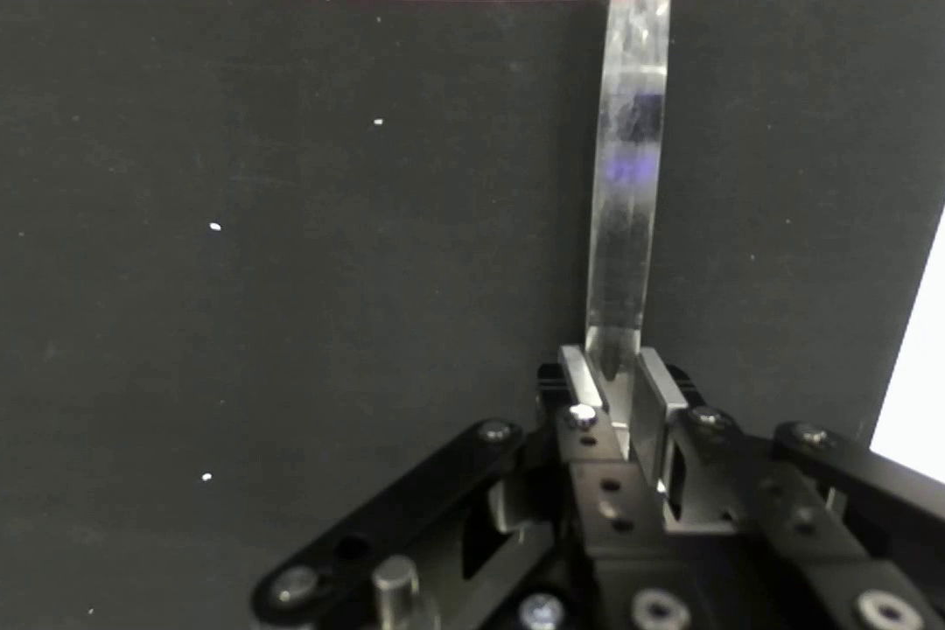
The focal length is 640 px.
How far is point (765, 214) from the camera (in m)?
0.177
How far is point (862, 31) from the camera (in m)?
0.162
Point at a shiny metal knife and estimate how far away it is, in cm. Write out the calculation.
Location: (625, 227)
Opposite edges: (591, 221), (653, 226)
Span in the image = sqrt((653 - 591)^2 + (226 - 221)^2) = 62 px
True span ≈ 1.5 cm
Depth = focal length * true span / span in the image = 640 * 1.5 / 62 = 15.5 cm
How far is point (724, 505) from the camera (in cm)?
10.8
